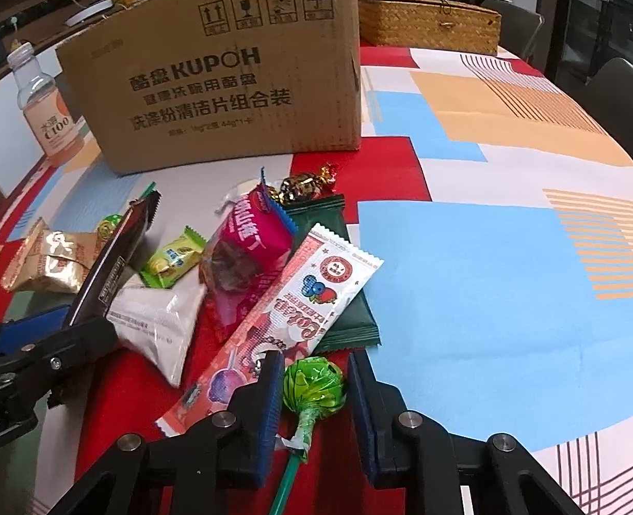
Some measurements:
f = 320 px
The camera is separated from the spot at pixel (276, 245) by 5.1 inches.
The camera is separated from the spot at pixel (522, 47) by 18.7 inches.
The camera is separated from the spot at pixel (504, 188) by 8.0 inches.
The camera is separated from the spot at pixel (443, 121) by 10.5 inches.
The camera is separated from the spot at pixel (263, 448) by 2.7 inches.
